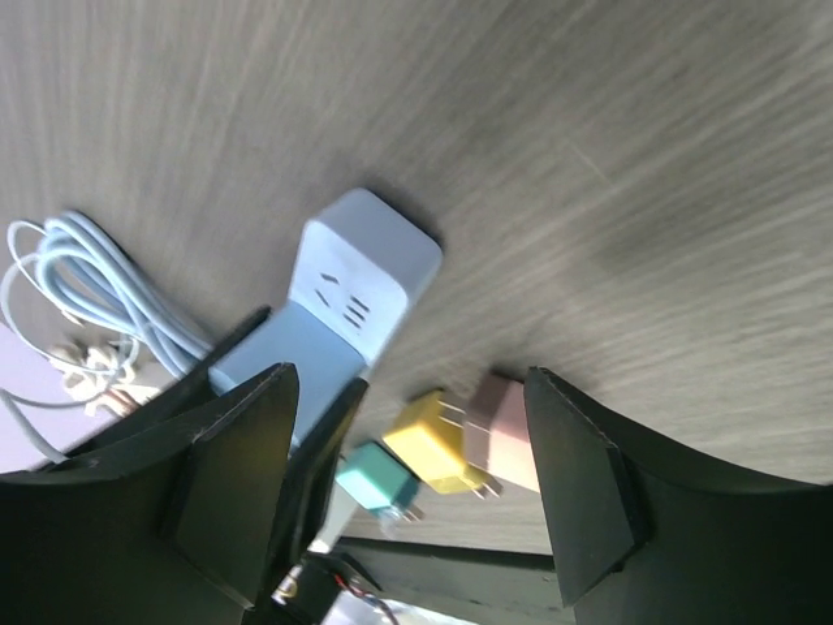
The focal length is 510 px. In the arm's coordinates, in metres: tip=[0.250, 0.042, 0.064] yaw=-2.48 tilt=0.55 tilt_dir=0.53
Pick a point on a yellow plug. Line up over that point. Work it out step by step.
Yellow plug: pixel (426, 435)
Where the gripper would land: (489, 270)
Error right in the image ≈ -0.010 m
Error up in the image ≈ -0.088 m
Image right, in the arm's axes = (cos(yaw), sin(yaw)) = (cos(-2.48), sin(-2.48)) = (-0.789, -0.614)
Image up, in the arm's axes = (-sin(yaw), cos(yaw)) = (0.614, -0.789)
Move = error right × image right + error up × image up = -0.010 × (-0.789, -0.614) + (-0.088) × (0.614, -0.789) = (-0.046, 0.076) m
Goal = tip + move = (0.250, 0.042) + (-0.046, 0.076) = (0.204, 0.118) m
Distance to move = √((-0.046)² + 0.076²) = 0.089 m
Lined up already (within 0.02 m)? 0.089 ≥ 0.02, so no
